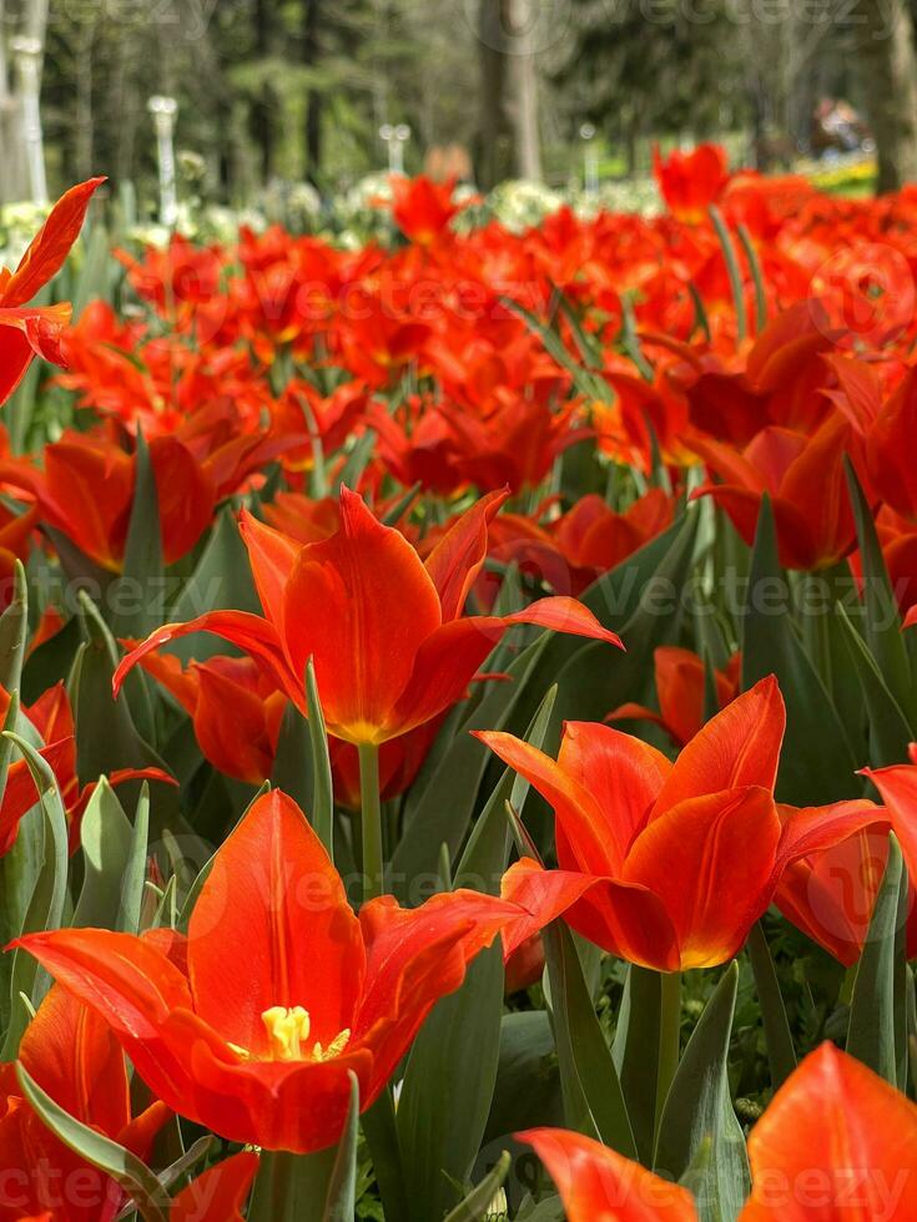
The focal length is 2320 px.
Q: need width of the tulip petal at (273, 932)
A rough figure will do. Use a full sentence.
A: The real-world width of the tulip petal at (273, 932) is close to 0.04 meters.
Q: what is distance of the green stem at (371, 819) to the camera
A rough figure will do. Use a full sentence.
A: The z-distance from the camera to the green stem at (371, 819) is 0.65 meters.
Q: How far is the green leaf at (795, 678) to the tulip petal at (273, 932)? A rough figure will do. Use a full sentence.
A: The green leaf at (795, 678) and the tulip petal at (273, 932) sit about 0.32 meters from each other.
